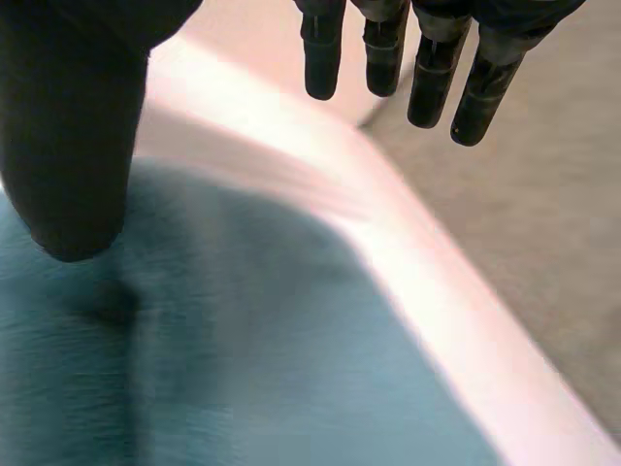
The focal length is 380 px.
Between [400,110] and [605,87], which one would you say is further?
[400,110]

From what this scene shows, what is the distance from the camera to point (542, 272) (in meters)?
0.611

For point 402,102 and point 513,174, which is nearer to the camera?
point 513,174

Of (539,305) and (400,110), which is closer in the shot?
(539,305)

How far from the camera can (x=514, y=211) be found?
66.1cm

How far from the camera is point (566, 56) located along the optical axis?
2.098ft

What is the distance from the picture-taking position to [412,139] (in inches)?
33.37

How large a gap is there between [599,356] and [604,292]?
0.300ft

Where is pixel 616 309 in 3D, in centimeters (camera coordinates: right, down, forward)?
(43.8, 11.2, 53.6)

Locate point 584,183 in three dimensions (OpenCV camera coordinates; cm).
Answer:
(43.2, -7.1, 59.0)

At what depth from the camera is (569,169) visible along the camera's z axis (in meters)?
0.609

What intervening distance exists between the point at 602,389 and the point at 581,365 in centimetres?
3.6

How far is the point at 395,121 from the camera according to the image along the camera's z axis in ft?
2.929

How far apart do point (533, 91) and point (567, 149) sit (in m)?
0.130

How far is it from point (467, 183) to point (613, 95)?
25.1cm

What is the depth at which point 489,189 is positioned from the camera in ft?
2.296

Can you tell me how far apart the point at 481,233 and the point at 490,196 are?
70mm

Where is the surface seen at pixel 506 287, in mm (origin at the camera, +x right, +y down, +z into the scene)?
(338, 99, 646)

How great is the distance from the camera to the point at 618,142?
0.565 meters

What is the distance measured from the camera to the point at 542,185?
633mm

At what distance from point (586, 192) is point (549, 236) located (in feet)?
0.275
